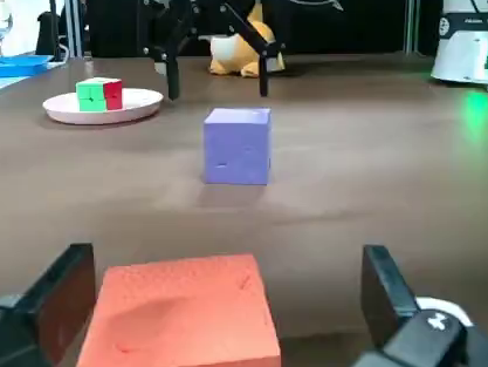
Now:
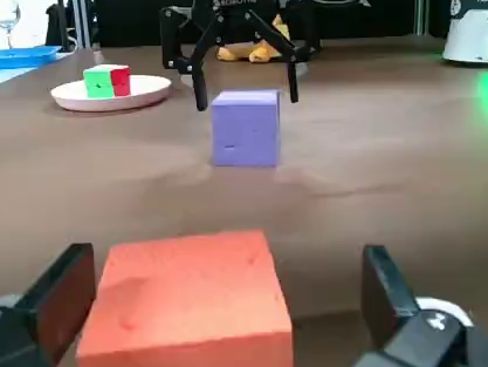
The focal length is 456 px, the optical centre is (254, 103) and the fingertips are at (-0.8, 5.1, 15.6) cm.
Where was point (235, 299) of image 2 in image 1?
[226, 323]
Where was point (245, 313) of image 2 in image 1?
[236, 338]
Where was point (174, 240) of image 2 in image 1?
[168, 263]
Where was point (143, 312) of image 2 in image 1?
[138, 335]
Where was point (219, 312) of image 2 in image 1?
[211, 337]
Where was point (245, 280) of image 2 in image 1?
[236, 305]
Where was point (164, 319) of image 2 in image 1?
[158, 343]
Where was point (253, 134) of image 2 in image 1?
[245, 152]
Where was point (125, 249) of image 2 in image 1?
[120, 271]
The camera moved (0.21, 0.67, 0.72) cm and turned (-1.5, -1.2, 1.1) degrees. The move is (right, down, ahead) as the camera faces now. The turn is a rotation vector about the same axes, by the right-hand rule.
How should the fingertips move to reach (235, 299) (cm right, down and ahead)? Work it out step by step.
Match in image 1: (226, 323)
Lens distortion: small, but the parallax is too slight for a reliable depth
Depth by eye ≈ 14.5 cm
Right of the camera = (x - centre x) × depth / focal length = (235 - 254) × 14.5 / 456 = -0.6 cm
Down from the camera = (y - centre y) × depth / focal length = (299 - 103) × 14.5 / 456 = 6.2 cm
From the fingertips = (right, down, depth) - fingertips = (-0.6, 6.2, 14.5) - (-0.8, 5.1, 15.6) = (0.2, 1.1, -1.1) cm
Between the fingers? maybe
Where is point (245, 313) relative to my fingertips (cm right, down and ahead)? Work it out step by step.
Match in image 1: (236, 338)
Lens distortion: small
With the camera's turn undone = (236, 338) rotated by (1.5, 1.2, -1.1) degrees = (250, 323)
Parallax in y = 323 - 313 = 10 px
Pixels from centre = 323 - 103 = 220 px
Depth = (focal length × move down - pixels from centre × move ahead) / parallax = (456 × 0.67 - 220 × 0.72) / 10 = (305.52 - 158.4) / 10 = 147.12 / 10 = 14.7 cm
Right of the camera = (x - centre x) × depth / focal length = (245 - 254) × 14.7 / 456 = -0.3 cm
Down from the camera = (y - centre y) × depth / focal length = (313 - 103) × 14.7 / 456 = 6.8 cm
From the fingertips = (right, down, depth) - fingertips = (-0.3, 6.8, 14.7) - (-0.8, 5.1, 15.6) = (0.5, 1.7, -0.9) cm
Between the fingers? maybe
